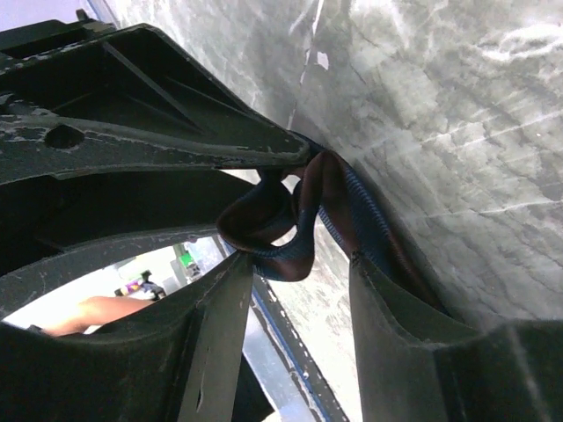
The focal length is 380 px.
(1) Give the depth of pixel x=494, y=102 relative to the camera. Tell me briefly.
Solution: 85 mm, roughly.
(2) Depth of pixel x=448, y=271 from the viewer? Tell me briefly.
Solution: It's 126 mm away.
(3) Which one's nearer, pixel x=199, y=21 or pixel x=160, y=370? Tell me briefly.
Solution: It looks like pixel x=160, y=370 is nearer.
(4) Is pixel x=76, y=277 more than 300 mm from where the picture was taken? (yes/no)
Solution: No.
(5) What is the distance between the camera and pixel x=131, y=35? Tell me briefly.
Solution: I'd say 143 mm.
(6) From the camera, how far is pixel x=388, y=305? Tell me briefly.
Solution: The depth is 86 mm.
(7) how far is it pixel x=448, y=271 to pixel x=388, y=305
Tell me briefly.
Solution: Close to 51 mm.
